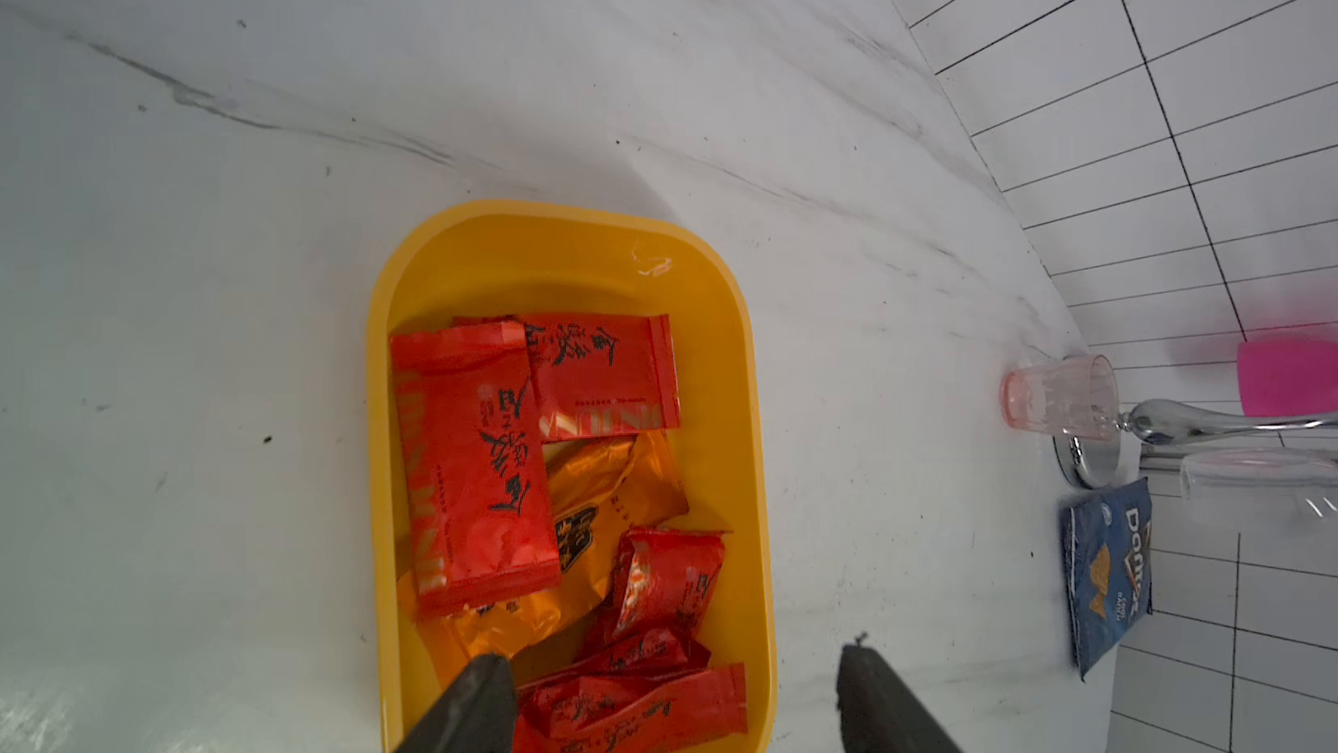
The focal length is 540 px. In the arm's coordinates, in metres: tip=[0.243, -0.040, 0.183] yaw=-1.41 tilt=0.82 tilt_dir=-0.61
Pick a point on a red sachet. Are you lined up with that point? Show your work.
Red sachet: pixel (485, 541)
Spot straight below the gripper: (426, 530)
Gap right in the picture: about 0.020 m
Gap up in the picture: about -0.005 m
Picture right, in the arm's axes = (cos(yaw), sin(yaw)) = (cos(-1.41), sin(-1.41)) = (0.160, -0.987)
Picture up, in the arm's axes = (-sin(yaw), cos(yaw)) = (0.987, 0.160)
Move = gap right * picture right + gap up * picture up = 0.020 * (0.160, -0.987) + (-0.005) * (0.987, 0.160) = (-0.002, -0.021) m
Target = tip + move = (0.243, -0.040) + (-0.002, -0.021) = (0.241, -0.061) m
Length of the move = sqrt((-0.002)^2 + (-0.021)^2) = 0.021 m
Lined up (within 0.02 m)? 0.021 >= 0.02, so no
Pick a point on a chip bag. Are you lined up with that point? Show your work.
Chip bag: pixel (614, 484)
Spot straight below the gripper: (426, 530)
Gap right in the picture: about 0.086 m
Gap up in the picture: about 0.008 m
Picture right, in the arm's axes = (cos(yaw), sin(yaw)) = (cos(-1.41), sin(-1.41)) = (0.160, -0.987)
Picture up, in the arm's axes = (-sin(yaw), cos(yaw)) = (0.987, 0.160)
Move = gap right * picture right + gap up * picture up = 0.086 * (0.160, -0.987) + 0.008 * (0.987, 0.160) = (0.022, -0.084) m
Target = tip + move = (0.243, -0.040) + (0.022, -0.084) = (0.265, -0.124) m
Length of the move = sqrt(0.022^2 + (-0.084)^2) = 0.087 m
Lined up (within 0.02 m)? 0.087 >= 0.02, so no
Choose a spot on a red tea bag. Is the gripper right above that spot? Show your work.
Red tea bag: pixel (695, 709)
Spot straight below the gripper: (426, 530)
Gap right in the picture: about 0.105 m
Gap up in the picture: about -0.079 m
Picture right, in the arm's axes = (cos(yaw), sin(yaw)) = (cos(-1.41), sin(-1.41)) = (0.160, -0.987)
Picture up, in the arm's axes = (-sin(yaw), cos(yaw)) = (0.987, 0.160)
Move = gap right * picture right + gap up * picture up = 0.105 * (0.160, -0.987) + (-0.079) * (0.987, 0.160) = (-0.061, -0.116) m
Target = tip + move = (0.243, -0.040) + (-0.061, -0.116) = (0.182, -0.156) m
Length of the move = sqrt((-0.061)^2 + (-0.116)^2) = 0.131 m
Lined up (within 0.02 m)? 0.131 >= 0.02, so no
